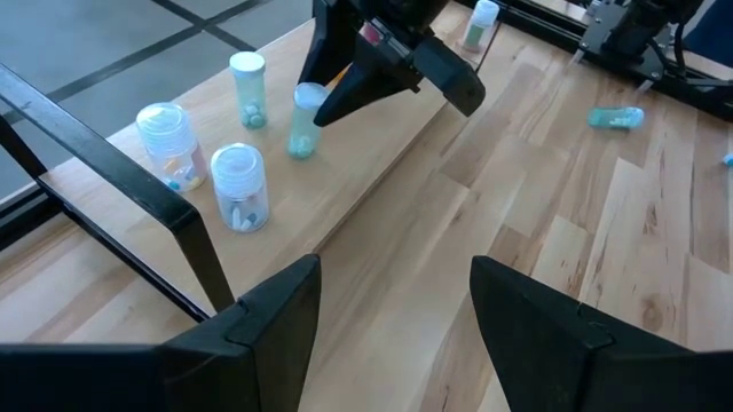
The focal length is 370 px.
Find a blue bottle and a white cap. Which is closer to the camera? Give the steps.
Blue bottle: pixel (607, 118), depth ≈ 47.8 cm
White cap: pixel (245, 62), depth ≈ 28.4 cm
Comparison: 28.4 < 47.8
Answer: white cap
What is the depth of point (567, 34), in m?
0.59
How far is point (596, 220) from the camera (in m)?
0.39
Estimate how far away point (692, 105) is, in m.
0.55
